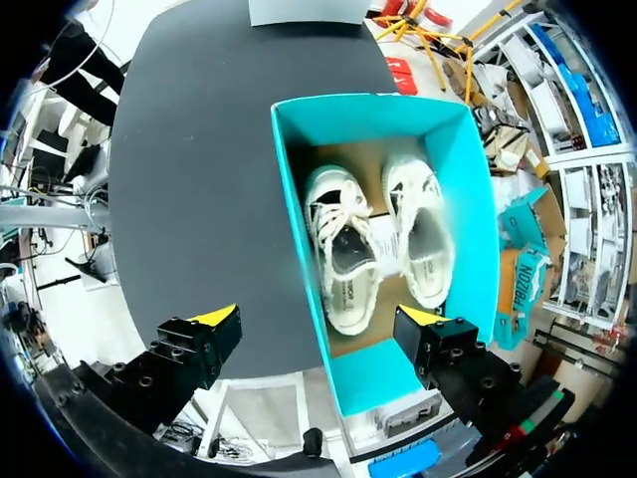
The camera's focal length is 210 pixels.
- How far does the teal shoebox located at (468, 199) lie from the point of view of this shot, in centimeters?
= 27.3
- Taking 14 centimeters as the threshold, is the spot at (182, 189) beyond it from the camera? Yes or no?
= Yes.
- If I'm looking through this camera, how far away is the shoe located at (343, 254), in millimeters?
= 240
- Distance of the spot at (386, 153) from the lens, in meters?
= 0.351
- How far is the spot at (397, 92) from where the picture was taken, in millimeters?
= 358
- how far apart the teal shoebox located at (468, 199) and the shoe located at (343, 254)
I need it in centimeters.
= 22.8
